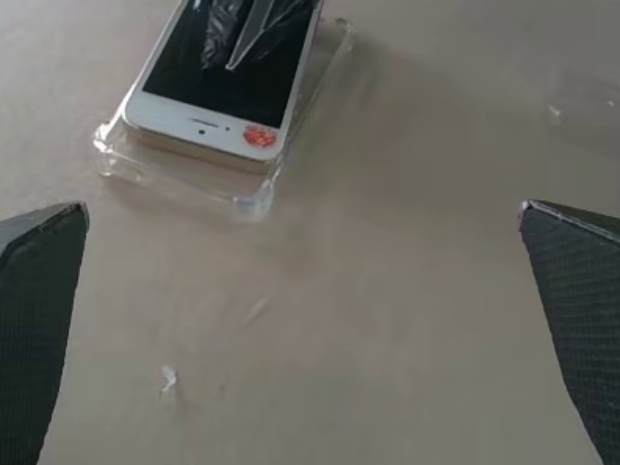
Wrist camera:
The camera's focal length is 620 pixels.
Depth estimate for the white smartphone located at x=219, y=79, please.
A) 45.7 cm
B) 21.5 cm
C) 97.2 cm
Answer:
B
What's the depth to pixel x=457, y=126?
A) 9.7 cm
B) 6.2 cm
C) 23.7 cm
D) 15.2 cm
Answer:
C
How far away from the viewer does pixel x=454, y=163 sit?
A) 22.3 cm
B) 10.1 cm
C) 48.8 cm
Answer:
A
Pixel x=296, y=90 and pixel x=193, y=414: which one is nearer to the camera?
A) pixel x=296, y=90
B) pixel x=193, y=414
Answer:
B
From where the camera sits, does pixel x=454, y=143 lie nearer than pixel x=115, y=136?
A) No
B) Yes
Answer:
A
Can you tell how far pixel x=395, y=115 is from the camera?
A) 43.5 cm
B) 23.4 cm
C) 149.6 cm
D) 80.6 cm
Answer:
B
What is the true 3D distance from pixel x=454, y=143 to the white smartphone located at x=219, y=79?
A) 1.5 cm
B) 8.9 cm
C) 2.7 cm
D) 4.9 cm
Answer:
B
